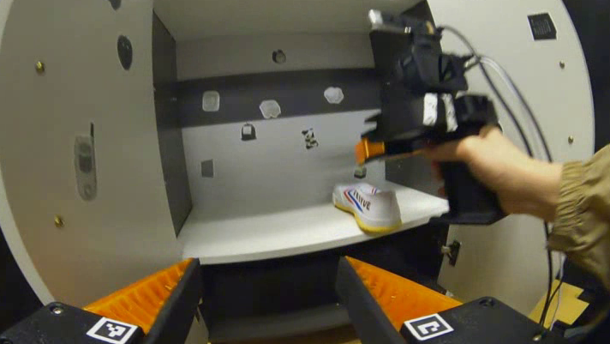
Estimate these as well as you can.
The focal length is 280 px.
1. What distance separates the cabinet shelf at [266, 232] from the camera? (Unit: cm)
Roughly 44.8 centimetres.
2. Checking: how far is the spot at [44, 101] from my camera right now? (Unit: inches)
Roughly 3.6 inches from the viewpoint.
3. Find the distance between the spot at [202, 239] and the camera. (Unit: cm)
The camera is 41.2 centimetres from the spot at [202, 239].
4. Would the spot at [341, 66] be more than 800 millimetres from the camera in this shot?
no
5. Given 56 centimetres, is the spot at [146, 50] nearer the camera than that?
yes
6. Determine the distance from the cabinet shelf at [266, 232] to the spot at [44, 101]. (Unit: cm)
roughly 39.6 centimetres
